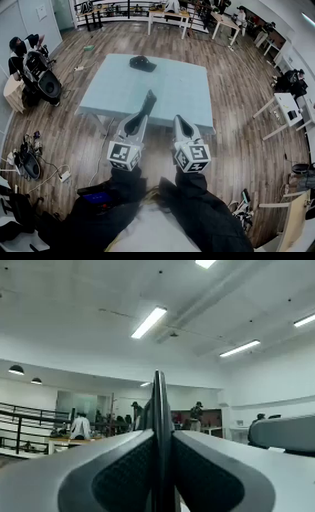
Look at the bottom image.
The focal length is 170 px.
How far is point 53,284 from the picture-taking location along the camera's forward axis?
2768 millimetres

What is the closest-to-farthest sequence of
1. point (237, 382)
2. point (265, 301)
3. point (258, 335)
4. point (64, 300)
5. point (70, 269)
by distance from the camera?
1. point (70, 269)
2. point (265, 301)
3. point (64, 300)
4. point (258, 335)
5. point (237, 382)

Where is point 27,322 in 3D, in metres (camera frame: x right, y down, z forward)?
(-3.281, -1.428, 3.358)

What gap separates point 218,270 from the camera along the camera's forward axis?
233.9 cm

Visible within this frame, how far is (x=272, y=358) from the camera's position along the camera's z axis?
4.478 metres

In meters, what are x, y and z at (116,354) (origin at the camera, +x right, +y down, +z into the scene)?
(-1.121, -0.836, 4.429)

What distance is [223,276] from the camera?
2.435m

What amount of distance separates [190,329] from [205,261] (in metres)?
2.897

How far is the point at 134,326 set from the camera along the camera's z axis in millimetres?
4387

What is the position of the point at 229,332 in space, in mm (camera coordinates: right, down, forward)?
(2043, -1463, 4299)

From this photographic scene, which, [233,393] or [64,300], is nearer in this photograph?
[64,300]

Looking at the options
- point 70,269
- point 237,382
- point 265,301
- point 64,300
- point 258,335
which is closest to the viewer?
point 70,269

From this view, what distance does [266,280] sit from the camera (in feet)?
7.667

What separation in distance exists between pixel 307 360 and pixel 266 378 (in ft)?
4.462

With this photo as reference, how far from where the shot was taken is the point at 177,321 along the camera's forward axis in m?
3.989

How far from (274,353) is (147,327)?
408.2 cm

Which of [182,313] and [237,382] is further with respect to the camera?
[237,382]

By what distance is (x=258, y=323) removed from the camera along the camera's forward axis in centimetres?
367.1

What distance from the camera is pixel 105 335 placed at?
4.342 m

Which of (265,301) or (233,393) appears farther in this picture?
(233,393)

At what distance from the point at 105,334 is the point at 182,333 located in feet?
7.195

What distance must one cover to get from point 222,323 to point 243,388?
2621mm

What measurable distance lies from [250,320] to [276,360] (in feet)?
5.689
